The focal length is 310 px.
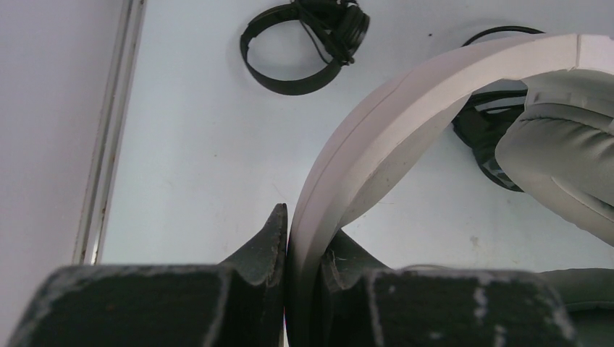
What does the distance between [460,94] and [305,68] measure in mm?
399

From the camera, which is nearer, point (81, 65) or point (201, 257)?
point (201, 257)

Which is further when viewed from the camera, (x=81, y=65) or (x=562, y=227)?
(x=81, y=65)

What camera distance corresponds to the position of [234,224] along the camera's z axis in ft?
1.385

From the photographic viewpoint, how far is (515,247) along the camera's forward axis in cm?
40.0

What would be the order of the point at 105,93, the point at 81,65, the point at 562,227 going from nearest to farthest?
1. the point at 562,227
2. the point at 81,65
3. the point at 105,93

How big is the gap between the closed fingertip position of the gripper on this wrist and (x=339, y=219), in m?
0.061

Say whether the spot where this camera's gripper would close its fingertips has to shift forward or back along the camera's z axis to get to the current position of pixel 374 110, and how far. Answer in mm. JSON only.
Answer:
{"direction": "back", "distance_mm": 57}

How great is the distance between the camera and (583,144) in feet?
0.387

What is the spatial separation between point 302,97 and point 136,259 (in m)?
0.320

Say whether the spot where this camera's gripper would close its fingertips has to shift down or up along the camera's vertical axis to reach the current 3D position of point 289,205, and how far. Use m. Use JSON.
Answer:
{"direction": "down", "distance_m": 0.025}

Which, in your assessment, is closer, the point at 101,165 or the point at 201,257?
the point at 201,257

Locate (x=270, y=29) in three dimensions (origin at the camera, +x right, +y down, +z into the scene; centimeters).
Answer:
(-5.9, -22.1, 47.3)

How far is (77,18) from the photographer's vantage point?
0.446m

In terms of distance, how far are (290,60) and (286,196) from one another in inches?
7.98

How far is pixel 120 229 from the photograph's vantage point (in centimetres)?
42.8

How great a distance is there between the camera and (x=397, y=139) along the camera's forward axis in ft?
0.280

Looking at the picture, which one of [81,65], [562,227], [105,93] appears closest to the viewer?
[562,227]

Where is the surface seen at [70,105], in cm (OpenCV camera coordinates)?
(-34.6, -9.9, 44.6)

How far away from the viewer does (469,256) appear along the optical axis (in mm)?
401

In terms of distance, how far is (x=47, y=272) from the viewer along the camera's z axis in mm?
427

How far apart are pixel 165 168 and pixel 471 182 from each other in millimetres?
425

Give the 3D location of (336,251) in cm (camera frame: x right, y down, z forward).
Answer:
(0.8, 2.2, 9.0)

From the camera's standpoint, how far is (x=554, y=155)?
130 millimetres

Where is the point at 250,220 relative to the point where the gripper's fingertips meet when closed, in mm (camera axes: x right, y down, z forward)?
(-77, 45, 273)

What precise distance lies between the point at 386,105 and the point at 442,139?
37.7cm

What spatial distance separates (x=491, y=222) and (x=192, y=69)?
18.75 inches
